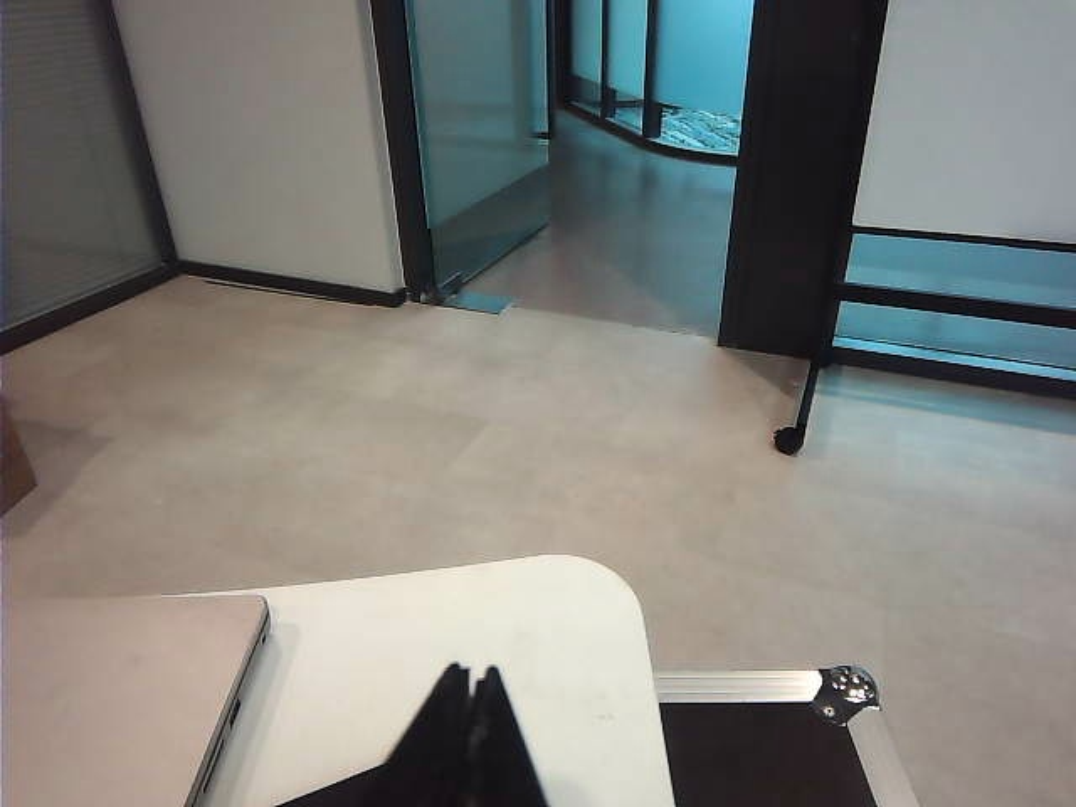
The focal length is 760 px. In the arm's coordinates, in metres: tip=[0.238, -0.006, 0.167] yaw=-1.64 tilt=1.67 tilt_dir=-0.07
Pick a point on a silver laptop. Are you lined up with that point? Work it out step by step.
Silver laptop: at (121, 685)
Spot straight below the gripper: below the picture
Error right in the picture ≈ -0.193 m
Error up in the picture ≈ 0.189 m
Picture right, in the arm's axes = (cos(yaw), sin(yaw)) = (cos(-1.64), sin(-1.64)) = (-0.069, -0.998)
Picture up, in the arm's axes = (-sin(yaw), cos(yaw)) = (0.998, -0.069)
Move = error right × picture right + error up × picture up = -0.193 × (-0.069, -0.998) + 0.189 × (0.998, -0.069) = (0.202, 0.180) m
Target = tip + move = (0.238, -0.006) + (0.202, 0.180) = (0.440, 0.174) m
Distance to move = √(0.202² + 0.180²) = 0.271 m
Lined up (within 0.02 m)? 0.271 ≥ 0.02, so no
